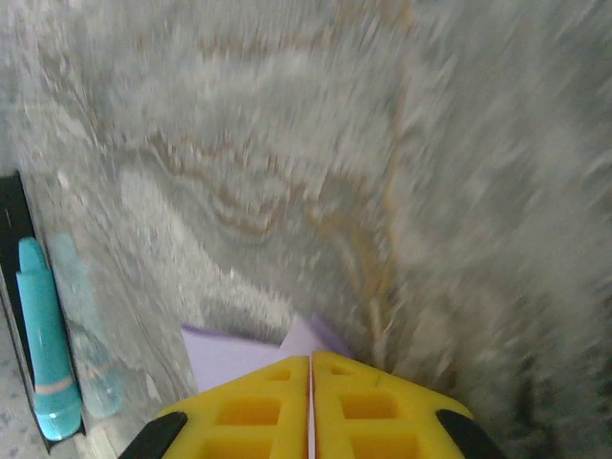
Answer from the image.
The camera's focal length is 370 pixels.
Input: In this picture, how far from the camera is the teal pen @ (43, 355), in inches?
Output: The teal pen @ (43, 355) sits about 16.4 in away.
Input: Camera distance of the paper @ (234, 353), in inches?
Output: The camera is 5.2 in from the paper @ (234, 353).
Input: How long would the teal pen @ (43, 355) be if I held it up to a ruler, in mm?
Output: My estimate is 239 mm.
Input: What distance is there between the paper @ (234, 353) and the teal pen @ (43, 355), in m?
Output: Around 0.404 m, point to point.
